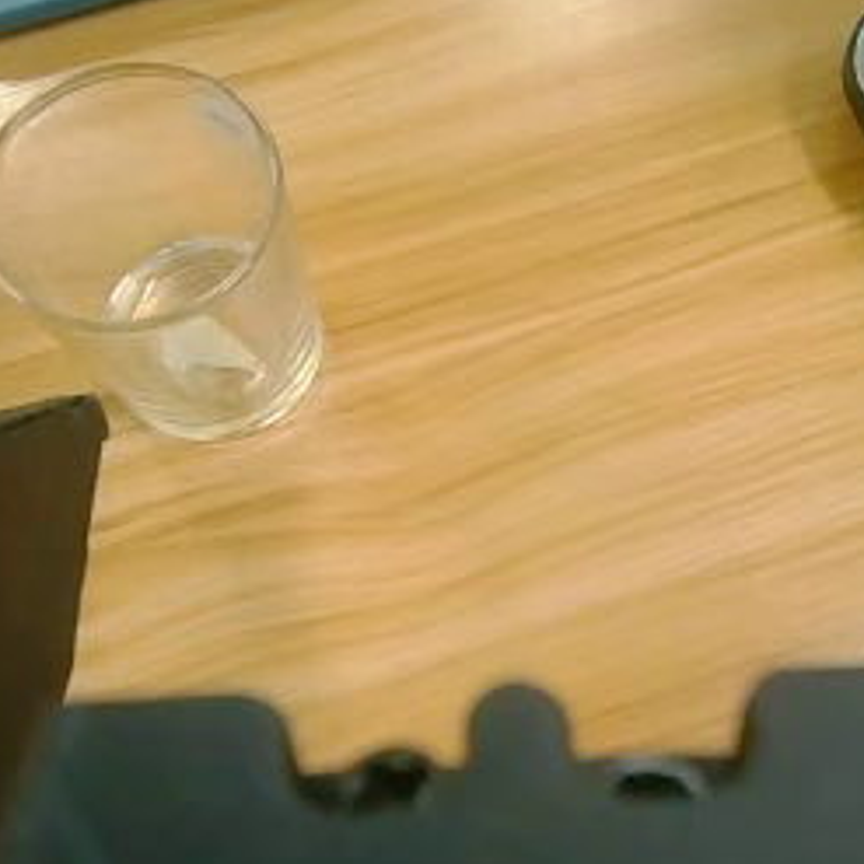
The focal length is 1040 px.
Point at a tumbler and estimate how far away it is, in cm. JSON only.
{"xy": [148, 253], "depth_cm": 31.5}
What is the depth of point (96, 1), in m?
0.354
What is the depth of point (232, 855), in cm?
5.2
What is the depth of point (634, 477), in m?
0.309
